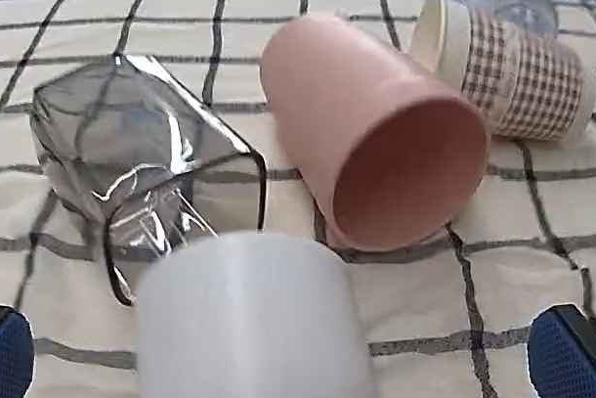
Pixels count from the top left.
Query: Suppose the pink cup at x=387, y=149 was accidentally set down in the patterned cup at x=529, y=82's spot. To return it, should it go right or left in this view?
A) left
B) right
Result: A
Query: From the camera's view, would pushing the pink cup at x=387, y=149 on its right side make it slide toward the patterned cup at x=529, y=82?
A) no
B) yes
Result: A
